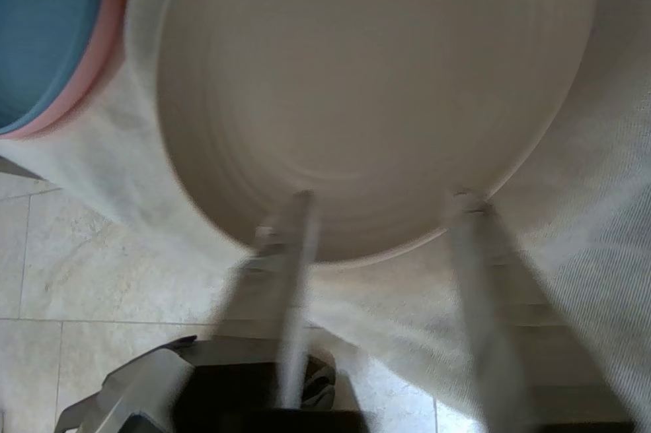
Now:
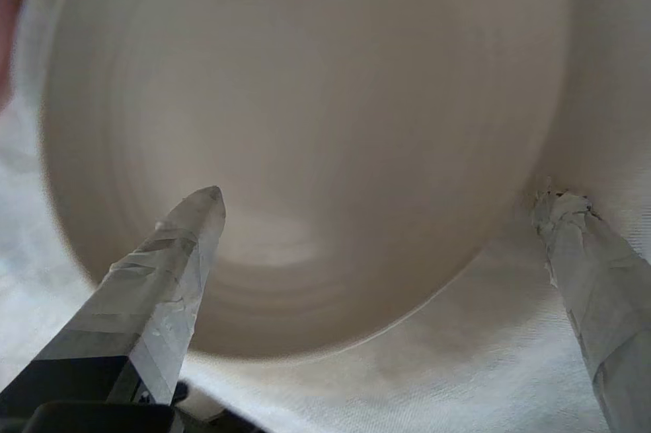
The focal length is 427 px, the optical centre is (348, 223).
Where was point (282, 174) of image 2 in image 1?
[346, 115]
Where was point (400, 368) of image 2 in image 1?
[444, 264]
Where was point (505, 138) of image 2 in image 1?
[532, 73]
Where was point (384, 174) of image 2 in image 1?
[431, 110]
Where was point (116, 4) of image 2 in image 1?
out of view
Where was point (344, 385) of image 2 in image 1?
[398, 281]
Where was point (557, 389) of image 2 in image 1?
[573, 274]
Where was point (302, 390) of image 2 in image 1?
[363, 288]
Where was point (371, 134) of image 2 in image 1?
[420, 78]
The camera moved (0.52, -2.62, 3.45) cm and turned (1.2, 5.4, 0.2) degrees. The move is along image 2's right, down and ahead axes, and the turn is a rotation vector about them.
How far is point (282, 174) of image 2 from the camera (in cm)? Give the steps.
Same point in image 1: (346, 115)
Lens distortion: small
With the camera's turn undone = (346, 115) rotated by (-1.2, -5.4, -0.2) degrees = (305, 124)
Shift in y = 124 - 174 = -50 px
Pixels from centre = 124 - 223 = -99 px
Depth = (focal length * move down - pixels from centre * move ahead) / shift = (427 * (-2.62) - (-99) * 3.45) / (-50) = (-1118.74 - (-341.55)) / (-50) = -777.19 / (-50) = 15.5 cm
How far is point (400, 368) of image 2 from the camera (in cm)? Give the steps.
Same point in image 1: (444, 264)
Lens distortion: small
With the camera's turn undone = (444, 264) rotated by (-1.2, -5.4, -0.2) degrees = (403, 272)
Shift in y = 272 - 368 = -96 px
Pixels from centre = 272 - 223 = 49 px
Depth = (focal length * move down - pixels from centre * move ahead) / shift = (427 * (-2.62) - 49 * 3.45) / (-96) = (-1118.74 - 169.05) / (-96) = -1287.79 / (-96) = 13.4 cm
